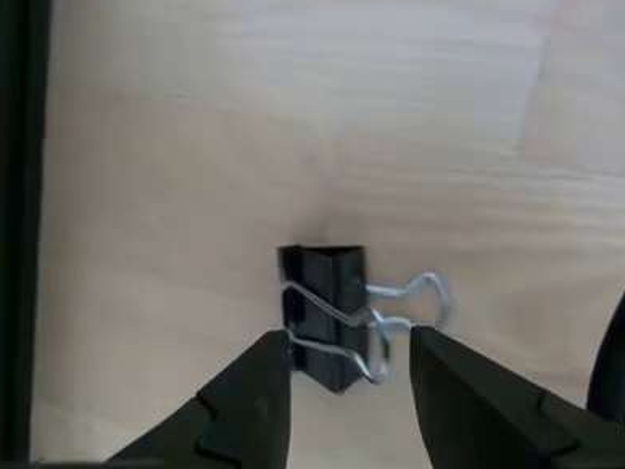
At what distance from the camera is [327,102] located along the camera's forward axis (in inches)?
5.14

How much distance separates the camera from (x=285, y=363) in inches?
3.60

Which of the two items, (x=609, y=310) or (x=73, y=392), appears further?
(x=73, y=392)

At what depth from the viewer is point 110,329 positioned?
152 millimetres

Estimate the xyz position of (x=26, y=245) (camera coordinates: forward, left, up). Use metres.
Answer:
(0.146, 0.082, -0.003)

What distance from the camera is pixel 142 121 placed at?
0.139m

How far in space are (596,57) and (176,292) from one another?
4.70 inches

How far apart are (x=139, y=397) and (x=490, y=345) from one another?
0.335 ft

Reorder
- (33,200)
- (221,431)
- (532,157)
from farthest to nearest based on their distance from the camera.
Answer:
(33,200) → (532,157) → (221,431)

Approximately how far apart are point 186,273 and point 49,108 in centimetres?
5.9

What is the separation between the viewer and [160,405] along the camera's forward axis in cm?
15.4

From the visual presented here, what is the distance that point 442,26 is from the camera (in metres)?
0.123

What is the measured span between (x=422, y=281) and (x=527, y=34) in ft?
0.204

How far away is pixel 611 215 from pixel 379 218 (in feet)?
0.177

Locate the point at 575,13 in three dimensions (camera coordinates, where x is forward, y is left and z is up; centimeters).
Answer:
(11.8, -5.8, 4.9)

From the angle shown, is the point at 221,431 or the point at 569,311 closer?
the point at 221,431

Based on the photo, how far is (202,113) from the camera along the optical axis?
0.447 feet

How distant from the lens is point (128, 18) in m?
0.135

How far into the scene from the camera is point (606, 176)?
0.402ft

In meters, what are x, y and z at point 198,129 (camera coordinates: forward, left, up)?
(0.137, 0.030, 0.027)

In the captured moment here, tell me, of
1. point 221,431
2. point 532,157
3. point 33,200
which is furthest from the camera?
point 33,200

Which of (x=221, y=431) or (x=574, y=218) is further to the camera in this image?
(x=574, y=218)

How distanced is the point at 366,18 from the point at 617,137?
0.210 feet
